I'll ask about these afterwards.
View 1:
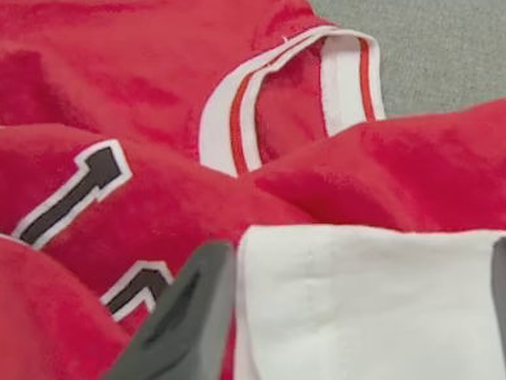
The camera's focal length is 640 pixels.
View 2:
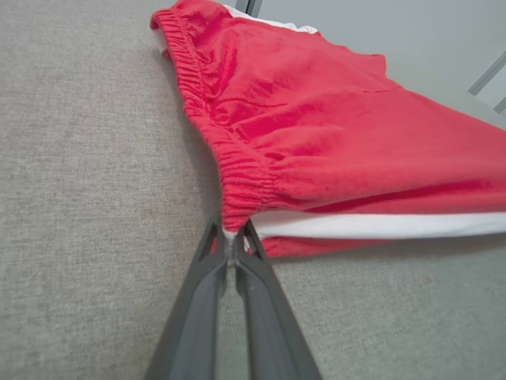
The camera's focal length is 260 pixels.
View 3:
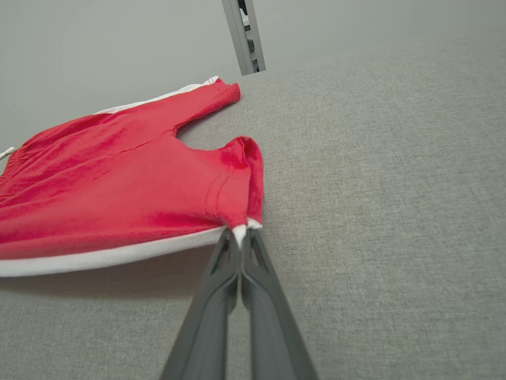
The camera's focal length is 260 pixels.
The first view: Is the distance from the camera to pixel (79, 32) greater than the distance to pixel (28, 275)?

yes

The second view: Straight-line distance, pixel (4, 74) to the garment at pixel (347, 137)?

21.2 cm

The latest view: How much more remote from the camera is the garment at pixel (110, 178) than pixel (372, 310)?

9.3 cm

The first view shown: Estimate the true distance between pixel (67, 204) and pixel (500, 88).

15.7 cm

